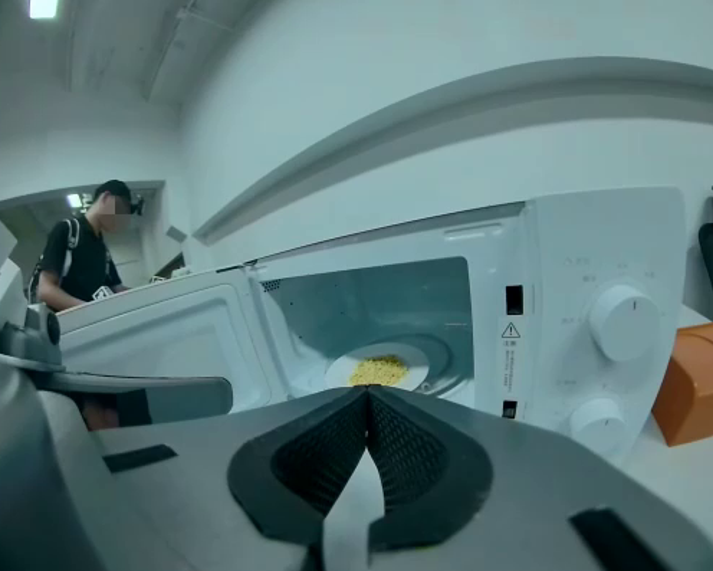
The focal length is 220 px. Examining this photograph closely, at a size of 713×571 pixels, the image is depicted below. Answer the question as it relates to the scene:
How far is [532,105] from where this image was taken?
0.489 meters

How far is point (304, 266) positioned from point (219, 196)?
170.5cm

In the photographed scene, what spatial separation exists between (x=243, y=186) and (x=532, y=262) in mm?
1550

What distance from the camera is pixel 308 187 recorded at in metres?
1.140

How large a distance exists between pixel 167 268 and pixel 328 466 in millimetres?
4232

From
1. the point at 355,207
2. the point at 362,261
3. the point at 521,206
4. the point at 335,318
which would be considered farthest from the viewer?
the point at 355,207

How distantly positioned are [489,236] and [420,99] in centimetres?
81.6

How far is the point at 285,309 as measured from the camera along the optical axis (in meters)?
0.370

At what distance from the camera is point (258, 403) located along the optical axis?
302 mm

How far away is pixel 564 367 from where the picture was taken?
0.099m

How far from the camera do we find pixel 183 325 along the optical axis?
0.242 m

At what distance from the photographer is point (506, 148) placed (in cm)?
59.7

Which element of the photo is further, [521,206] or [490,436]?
[521,206]

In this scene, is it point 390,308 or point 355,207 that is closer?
point 390,308

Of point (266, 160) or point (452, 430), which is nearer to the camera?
point (452, 430)

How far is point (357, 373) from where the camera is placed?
0.323 metres

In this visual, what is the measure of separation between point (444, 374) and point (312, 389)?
0.657 feet

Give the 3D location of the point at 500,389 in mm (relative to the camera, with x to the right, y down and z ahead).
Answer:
(122, 91, 155)

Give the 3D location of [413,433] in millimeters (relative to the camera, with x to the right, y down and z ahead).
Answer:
(20, 55, 70)

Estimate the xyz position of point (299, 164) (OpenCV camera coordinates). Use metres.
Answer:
(-0.310, -0.641, 1.052)

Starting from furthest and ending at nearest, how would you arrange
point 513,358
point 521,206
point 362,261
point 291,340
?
point 291,340
point 362,261
point 513,358
point 521,206

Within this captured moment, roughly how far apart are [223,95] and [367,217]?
5.147 feet

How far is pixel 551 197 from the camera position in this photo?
0.279ft
